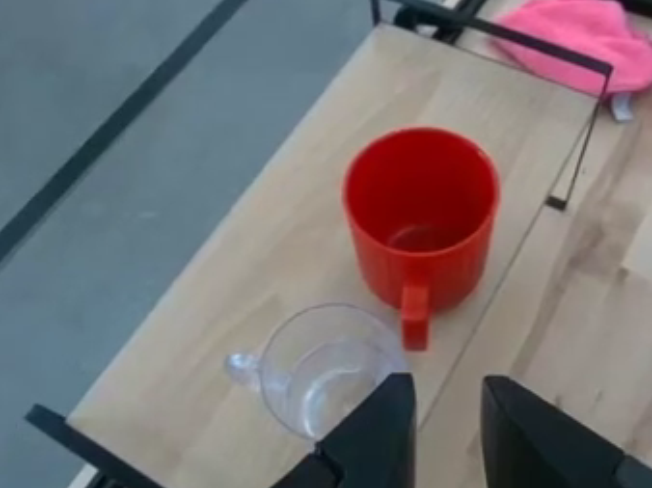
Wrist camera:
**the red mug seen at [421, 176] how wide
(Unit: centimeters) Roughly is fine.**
8 cm

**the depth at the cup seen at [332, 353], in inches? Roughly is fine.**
15 in

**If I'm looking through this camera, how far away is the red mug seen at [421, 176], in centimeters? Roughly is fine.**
39 cm

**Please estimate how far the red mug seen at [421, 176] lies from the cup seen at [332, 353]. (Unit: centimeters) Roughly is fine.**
12 cm

